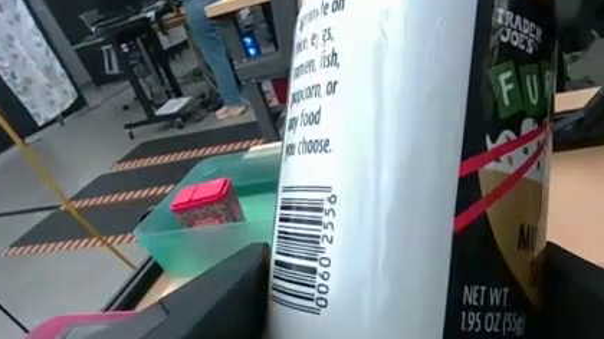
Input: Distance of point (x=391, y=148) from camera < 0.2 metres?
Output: Yes
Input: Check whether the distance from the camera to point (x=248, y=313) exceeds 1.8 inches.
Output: Yes
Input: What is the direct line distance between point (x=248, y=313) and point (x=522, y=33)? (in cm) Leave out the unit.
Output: 7.0
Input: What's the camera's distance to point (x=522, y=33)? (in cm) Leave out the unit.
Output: 7.9
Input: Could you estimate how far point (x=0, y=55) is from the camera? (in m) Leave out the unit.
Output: 5.757
